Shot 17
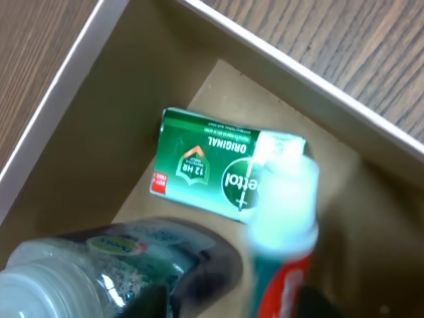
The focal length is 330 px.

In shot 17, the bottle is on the left.
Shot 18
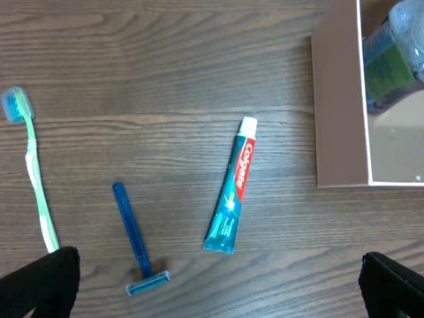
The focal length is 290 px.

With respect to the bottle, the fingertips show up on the left side of the frame.
